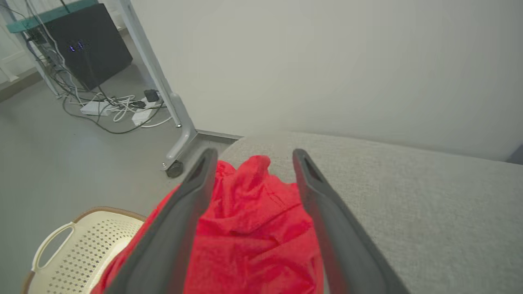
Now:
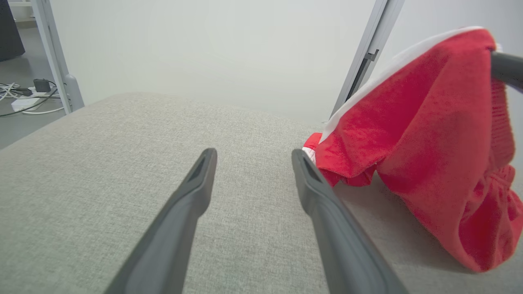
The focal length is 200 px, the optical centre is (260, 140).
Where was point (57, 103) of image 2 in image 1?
[166, 111]
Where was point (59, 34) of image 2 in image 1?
[155, 54]
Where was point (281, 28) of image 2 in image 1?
out of view
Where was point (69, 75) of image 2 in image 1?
[173, 93]
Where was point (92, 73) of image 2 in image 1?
[193, 90]
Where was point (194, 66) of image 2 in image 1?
[311, 71]
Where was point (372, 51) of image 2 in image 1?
out of view
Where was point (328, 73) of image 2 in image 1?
out of view
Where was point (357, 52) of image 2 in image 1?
out of view
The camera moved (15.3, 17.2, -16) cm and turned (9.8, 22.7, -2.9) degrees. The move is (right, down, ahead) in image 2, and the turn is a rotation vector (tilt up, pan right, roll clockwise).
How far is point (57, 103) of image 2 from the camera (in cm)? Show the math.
Match in image 1: (166, 111)
Lens distortion: too large to triangulate
Estimated depth ≈ 104.2 cm
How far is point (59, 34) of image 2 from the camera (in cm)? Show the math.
Match in image 1: (155, 54)
Lens distortion: too large to triangulate
Estimated depth ≈ 65.9 cm
